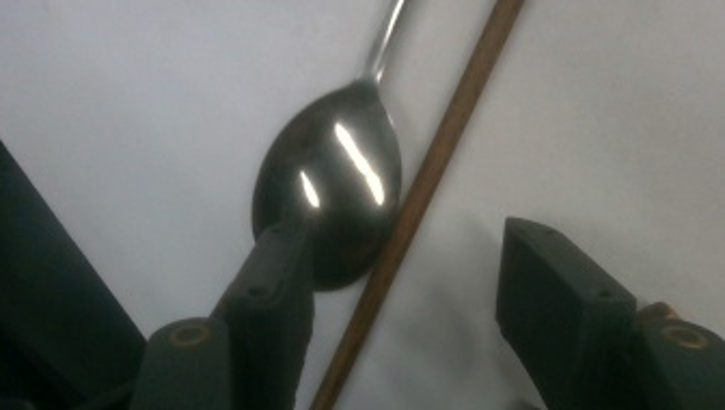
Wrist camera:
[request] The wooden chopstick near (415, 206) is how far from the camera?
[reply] 117 mm.
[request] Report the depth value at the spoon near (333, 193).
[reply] 117 mm.
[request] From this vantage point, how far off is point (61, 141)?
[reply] 135 mm.
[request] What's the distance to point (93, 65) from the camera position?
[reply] 135 mm.
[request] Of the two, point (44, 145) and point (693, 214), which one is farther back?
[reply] Point (44, 145).
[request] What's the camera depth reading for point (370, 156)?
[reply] 117 mm.
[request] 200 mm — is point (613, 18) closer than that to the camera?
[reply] Yes.
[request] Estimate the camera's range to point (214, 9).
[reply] 132 mm.
